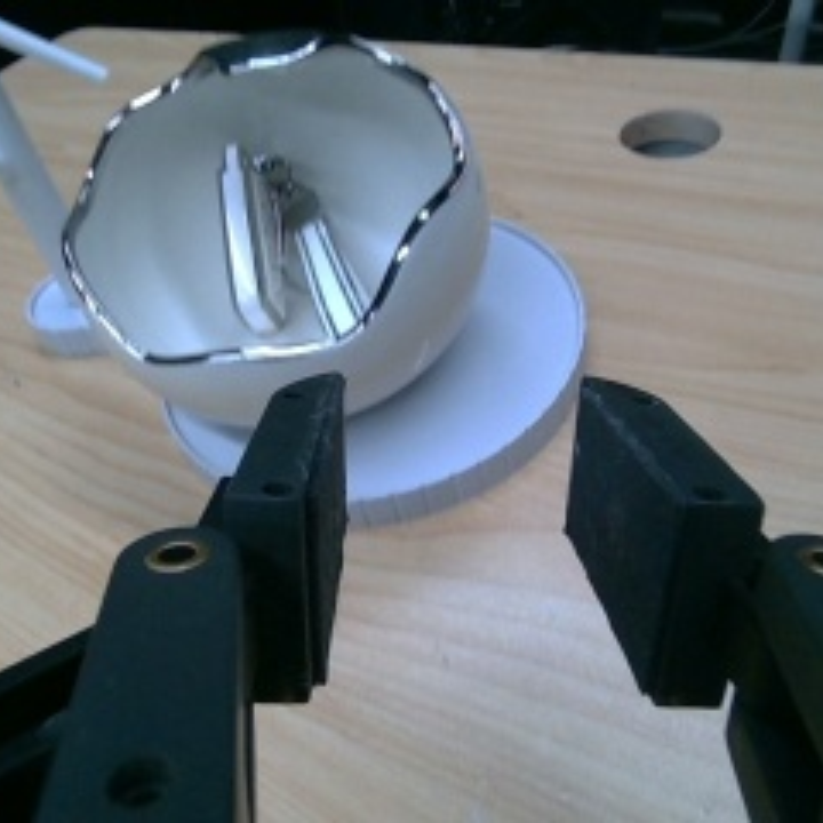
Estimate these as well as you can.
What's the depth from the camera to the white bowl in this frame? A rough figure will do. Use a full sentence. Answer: From the viewpoint of this photo, the white bowl is 246 millimeters away.
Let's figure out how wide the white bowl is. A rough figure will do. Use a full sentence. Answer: The white bowl is approximately 122 millimeters in width.
